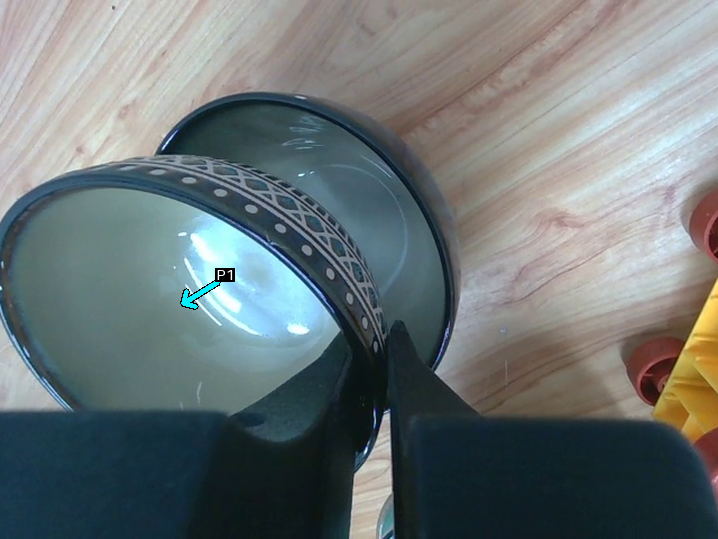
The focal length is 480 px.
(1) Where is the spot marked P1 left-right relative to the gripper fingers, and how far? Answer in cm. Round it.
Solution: 7 centimetres left, approximately.
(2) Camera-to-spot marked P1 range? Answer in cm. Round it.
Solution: Somewhere near 17 centimetres.
